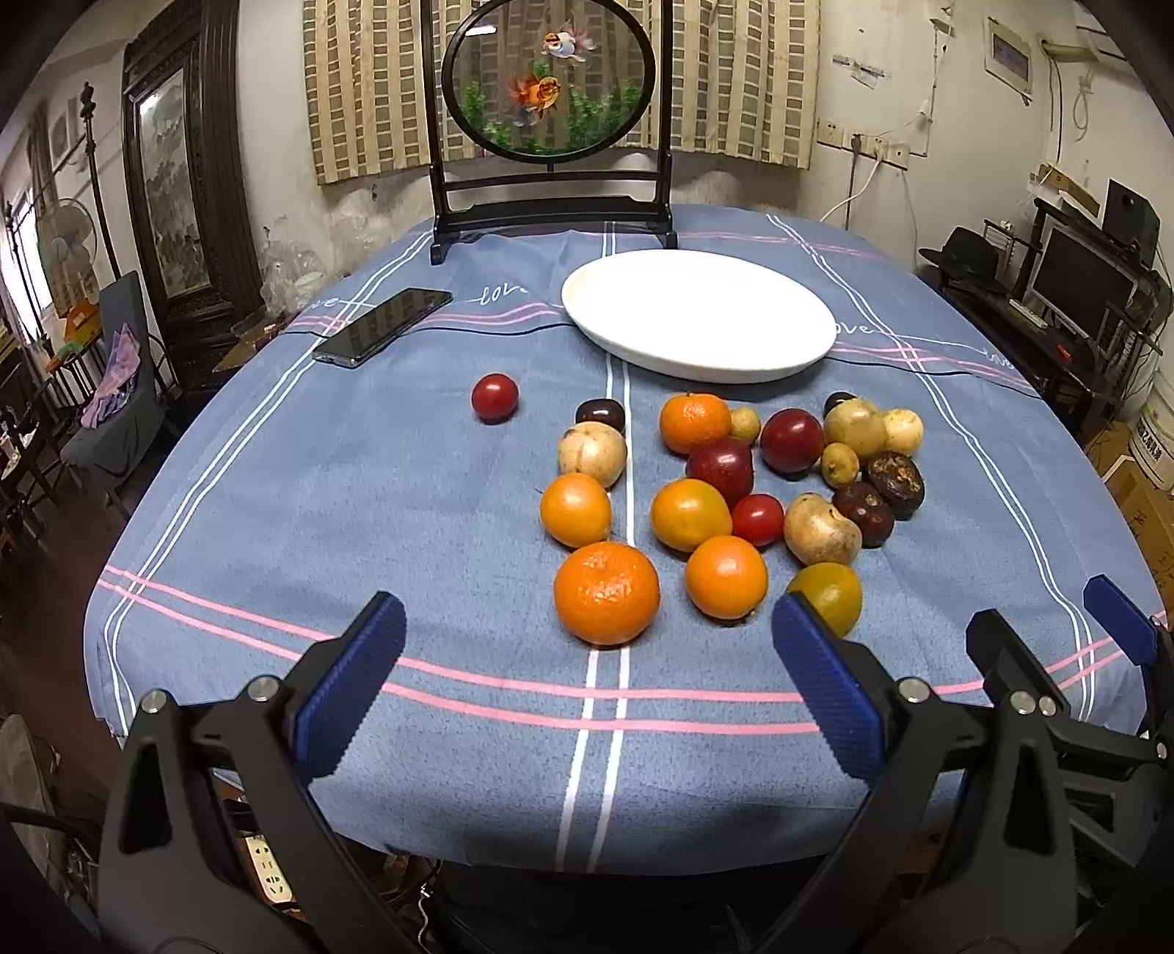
Q1. Is the small red tomato seen at (495,395) narrow enough relative to a 60 mm gripper opening? (yes/no)
A1. yes

Q2. Which way must the black phone move to reach the white oval plate seen at (698,316), left or right?
A2. right

Q3. To reach the white oval plate seen at (698,316), which way would the small red tomato seen at (495,395) need to slide across the image, right or left?
A3. right

